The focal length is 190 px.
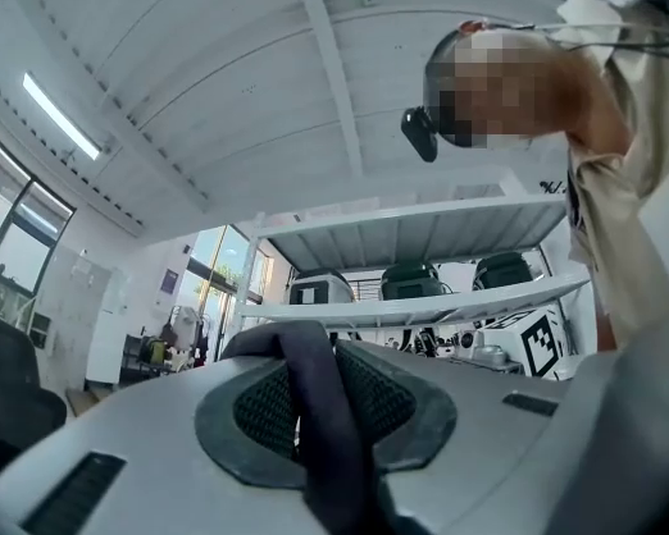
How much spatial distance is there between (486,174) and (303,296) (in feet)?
6.367

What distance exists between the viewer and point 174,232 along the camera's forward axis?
7.791 feet

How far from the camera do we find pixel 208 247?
14.518 feet

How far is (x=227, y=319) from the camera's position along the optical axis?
4.938 metres

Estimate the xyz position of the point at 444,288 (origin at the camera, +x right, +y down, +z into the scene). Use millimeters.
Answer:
(576, 116, 961)

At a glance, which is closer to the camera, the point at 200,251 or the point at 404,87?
the point at 404,87

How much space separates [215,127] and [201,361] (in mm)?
4408

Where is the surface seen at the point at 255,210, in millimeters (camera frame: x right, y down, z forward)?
(-873, -632, 1983)

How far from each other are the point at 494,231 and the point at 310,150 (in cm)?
159.1

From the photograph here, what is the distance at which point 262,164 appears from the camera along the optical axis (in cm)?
171.2

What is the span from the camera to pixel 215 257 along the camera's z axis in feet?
15.251

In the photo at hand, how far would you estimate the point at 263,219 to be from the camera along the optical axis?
41.54 inches

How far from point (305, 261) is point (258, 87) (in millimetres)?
1393

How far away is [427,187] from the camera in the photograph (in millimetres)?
1658

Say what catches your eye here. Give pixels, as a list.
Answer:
- dark strap (331, 449)

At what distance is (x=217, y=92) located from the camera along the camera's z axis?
3.317 feet

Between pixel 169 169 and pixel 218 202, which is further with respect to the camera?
pixel 218 202
